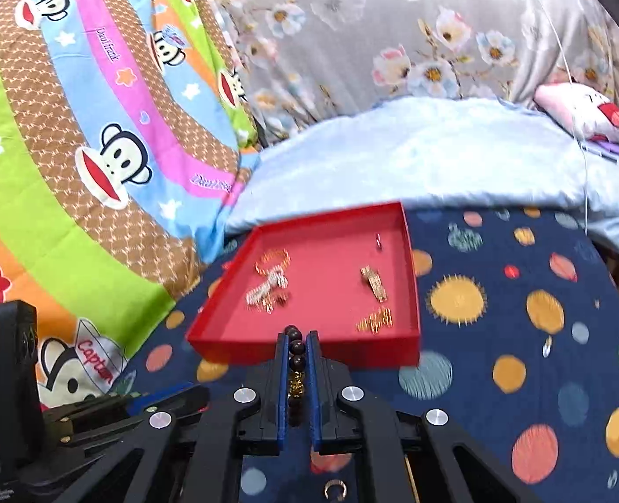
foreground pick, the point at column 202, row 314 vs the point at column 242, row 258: the point at column 202, row 314
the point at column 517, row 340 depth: 19.5 cm
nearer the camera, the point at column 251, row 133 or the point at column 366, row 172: the point at column 366, row 172
